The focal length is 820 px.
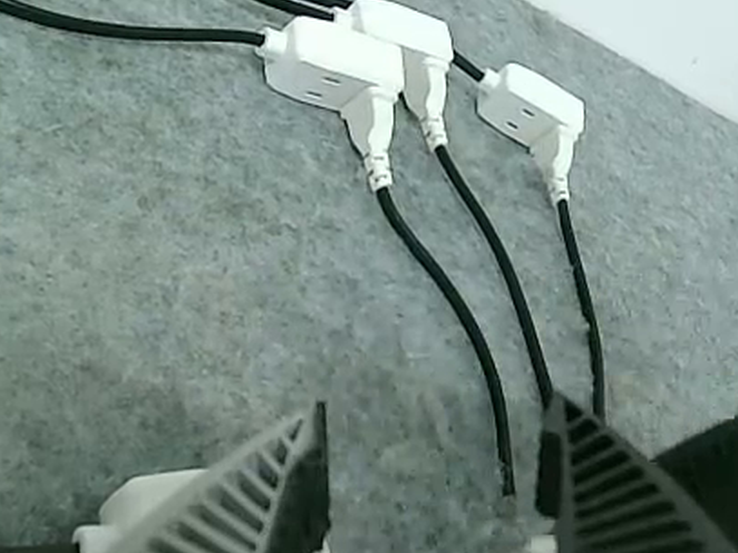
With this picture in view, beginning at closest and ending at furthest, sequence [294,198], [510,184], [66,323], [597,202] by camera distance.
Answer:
[66,323], [294,198], [510,184], [597,202]

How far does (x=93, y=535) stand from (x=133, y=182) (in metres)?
0.11

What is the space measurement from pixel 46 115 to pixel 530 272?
20.8 cm

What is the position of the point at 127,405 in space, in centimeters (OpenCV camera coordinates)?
(-6.2, 3.3, 21.4)

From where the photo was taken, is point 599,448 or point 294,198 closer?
point 599,448

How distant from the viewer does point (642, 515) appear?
0.10 metres

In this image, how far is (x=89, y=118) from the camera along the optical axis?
10.24 inches

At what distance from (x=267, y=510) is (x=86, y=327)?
13.6cm

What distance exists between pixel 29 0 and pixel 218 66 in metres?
0.07

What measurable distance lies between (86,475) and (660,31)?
53.4 centimetres

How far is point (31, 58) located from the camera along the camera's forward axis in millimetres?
260

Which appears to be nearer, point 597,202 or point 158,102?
point 158,102

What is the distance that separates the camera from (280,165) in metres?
0.30

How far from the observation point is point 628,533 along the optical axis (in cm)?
9.2

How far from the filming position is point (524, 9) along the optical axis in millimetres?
532

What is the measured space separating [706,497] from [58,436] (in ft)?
0.48

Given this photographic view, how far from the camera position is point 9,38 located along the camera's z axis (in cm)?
25.9

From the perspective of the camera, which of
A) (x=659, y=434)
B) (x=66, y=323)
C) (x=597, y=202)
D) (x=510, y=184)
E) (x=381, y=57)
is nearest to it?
(x=66, y=323)

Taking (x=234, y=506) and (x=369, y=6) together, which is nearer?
(x=234, y=506)

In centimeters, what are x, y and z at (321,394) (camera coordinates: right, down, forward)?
(-1.5, 3.6, 25.2)

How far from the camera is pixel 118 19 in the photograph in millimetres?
294

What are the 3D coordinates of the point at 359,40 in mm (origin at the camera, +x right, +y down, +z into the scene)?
(-3, -92, 322)

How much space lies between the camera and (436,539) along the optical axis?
247mm
